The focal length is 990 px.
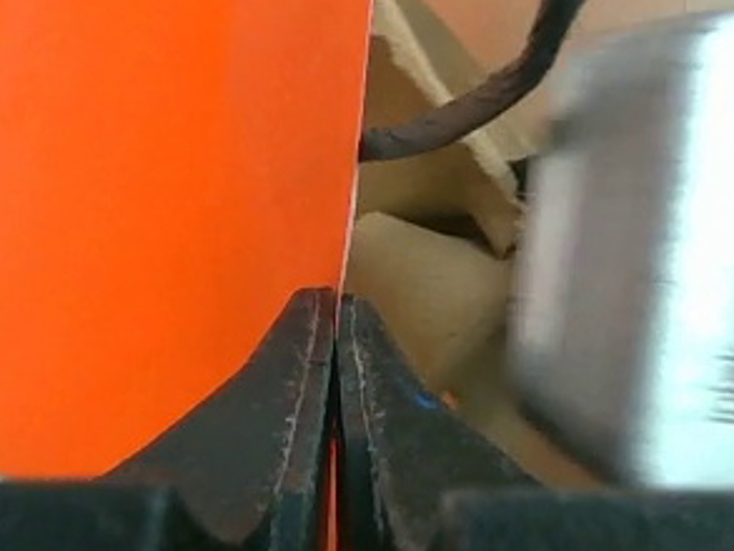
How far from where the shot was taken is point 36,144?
251 mm

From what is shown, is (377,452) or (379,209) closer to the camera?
(377,452)

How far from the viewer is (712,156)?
0.235ft

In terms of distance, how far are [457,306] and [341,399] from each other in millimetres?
106

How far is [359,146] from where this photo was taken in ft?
0.472

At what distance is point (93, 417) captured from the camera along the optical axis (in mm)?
196

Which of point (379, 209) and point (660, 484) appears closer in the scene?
point (660, 484)

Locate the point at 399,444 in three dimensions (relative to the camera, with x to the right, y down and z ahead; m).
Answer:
(0.003, 0.015, 0.088)

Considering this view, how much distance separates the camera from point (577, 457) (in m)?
0.087

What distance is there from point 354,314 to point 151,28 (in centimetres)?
10.8

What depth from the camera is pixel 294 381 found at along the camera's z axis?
0.104 meters

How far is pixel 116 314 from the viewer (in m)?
0.195

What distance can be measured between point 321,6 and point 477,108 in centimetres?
3.8

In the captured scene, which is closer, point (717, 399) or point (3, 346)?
point (717, 399)

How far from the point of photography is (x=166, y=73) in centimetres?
19.9

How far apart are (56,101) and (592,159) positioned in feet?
0.630

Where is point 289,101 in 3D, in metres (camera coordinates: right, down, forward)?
(-0.013, -0.029, 0.159)

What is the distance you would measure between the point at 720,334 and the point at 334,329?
61 millimetres

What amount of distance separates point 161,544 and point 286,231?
12.1cm

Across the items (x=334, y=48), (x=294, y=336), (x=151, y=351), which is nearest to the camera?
(x=294, y=336)

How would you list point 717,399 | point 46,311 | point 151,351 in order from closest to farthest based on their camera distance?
point 717,399 → point 151,351 → point 46,311

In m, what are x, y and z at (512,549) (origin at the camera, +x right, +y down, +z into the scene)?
(0.005, 0.009, 0.032)

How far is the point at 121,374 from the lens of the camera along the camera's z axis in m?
0.189
